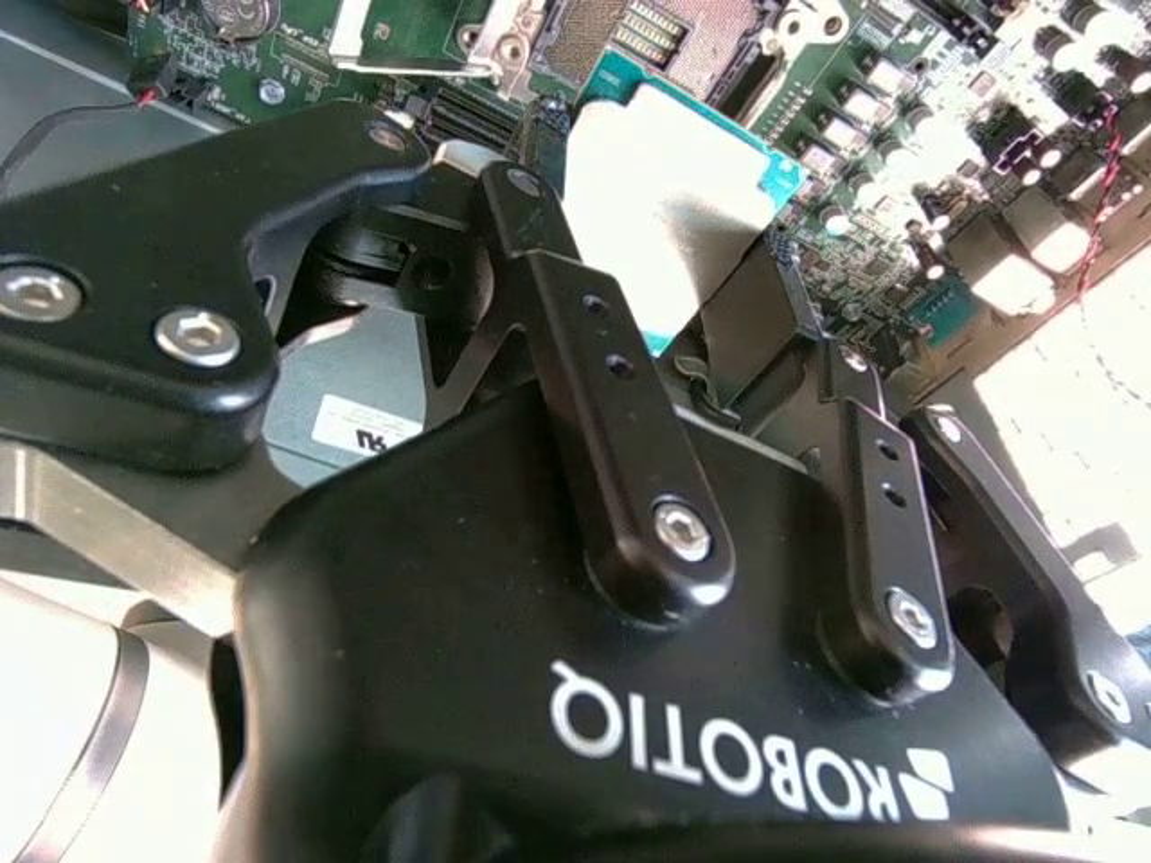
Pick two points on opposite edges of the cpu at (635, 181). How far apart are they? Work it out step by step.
True span ≈ 5.1 cm
Edge pixels: (572, 129), (735, 265)
Apparent span = √((735 - 572)² + (265 - 129)²) = 212 px
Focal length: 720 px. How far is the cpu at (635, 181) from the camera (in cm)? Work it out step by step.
Distance from the camera = focal length × true span / apparent span = 720 × 5.1 / 212 = 17.3 cm
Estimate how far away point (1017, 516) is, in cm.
12.1
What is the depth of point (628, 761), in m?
0.062
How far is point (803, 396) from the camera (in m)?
0.135
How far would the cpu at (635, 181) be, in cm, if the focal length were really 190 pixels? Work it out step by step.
Distance from the camera = focal length × true span / apparent span = 190 × 5.1 / 212 = 4.6 cm
